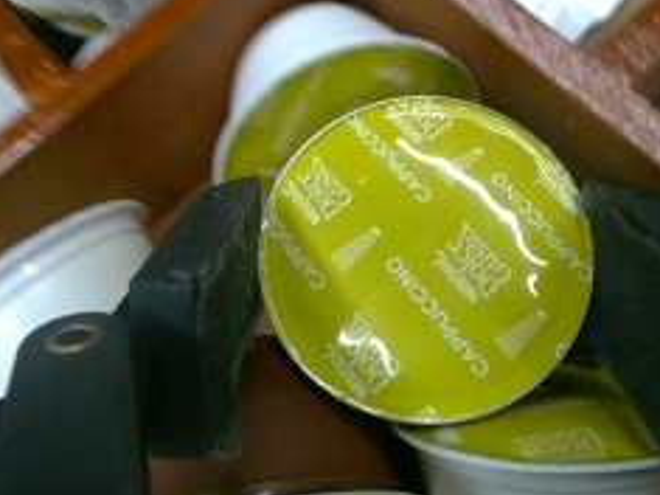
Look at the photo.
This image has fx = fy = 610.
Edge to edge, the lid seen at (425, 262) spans 4.6 centimetres.
